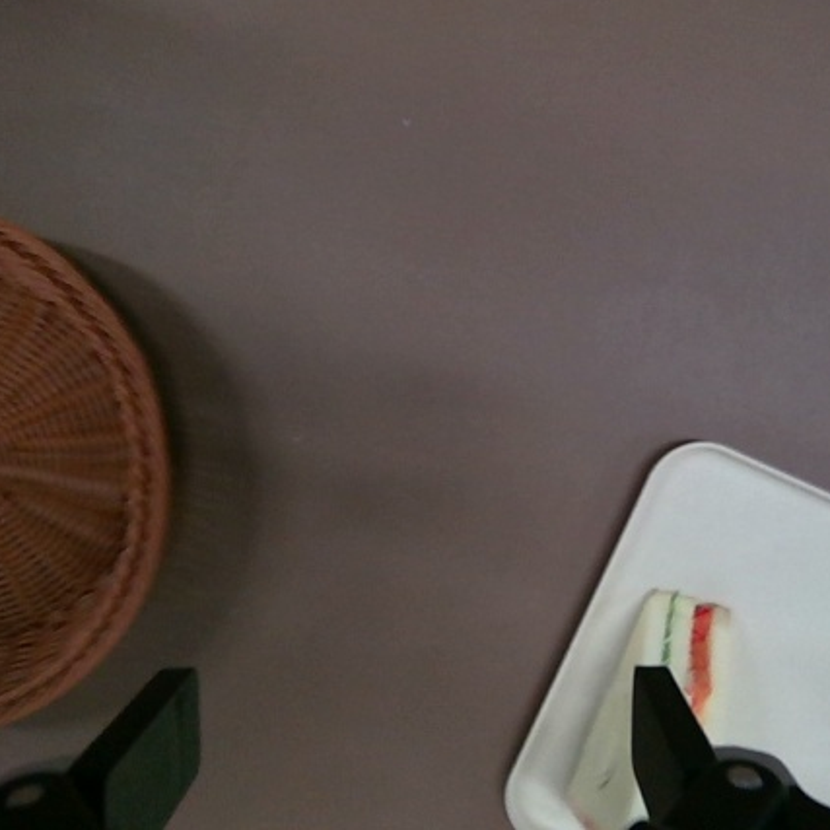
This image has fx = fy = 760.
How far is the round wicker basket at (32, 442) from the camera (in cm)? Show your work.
True size: about 24.9 cm
Edge pixels: (32, 238), (32, 710)
Apparent size = 710 - 238 = 472 px
Distance = focal length * true size / apparent size = 760 * 24.9 / 472 = 40.1 cm
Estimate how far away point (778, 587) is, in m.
0.438
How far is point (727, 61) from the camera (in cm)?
42.6
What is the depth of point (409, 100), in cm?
43.1
